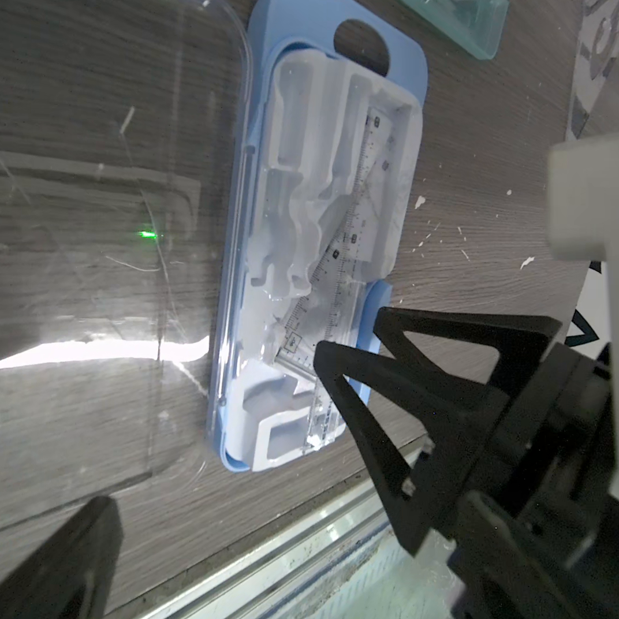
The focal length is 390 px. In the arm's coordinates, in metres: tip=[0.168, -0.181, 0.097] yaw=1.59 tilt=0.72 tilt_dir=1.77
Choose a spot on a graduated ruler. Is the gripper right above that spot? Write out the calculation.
Graduated ruler: at (323, 315)
Spot straight below the gripper: (140, 379)
Offset right in the image: about 0.085 m
Offset up in the image: about 0.009 m
Image right, in the arm's axes = (cos(yaw), sin(yaw)) = (cos(1.59), sin(1.59)) = (-0.019, 1.000)
Image up, in the arm's axes = (-sin(yaw), cos(yaw)) = (-1.000, -0.019)
Move = offset right * image right + offset up * image up = 0.085 * (-0.019, 1.000) + 0.009 * (-1.000, -0.019) = (-0.011, 0.085) m
Goal = tip + move = (0.168, -0.181) + (-0.011, 0.085) = (0.157, -0.096) m
Distance to move = sqrt((-0.011)^2 + 0.085^2) = 0.086 m
Lined up (within 0.02 m)? 0.086 >= 0.02, so no
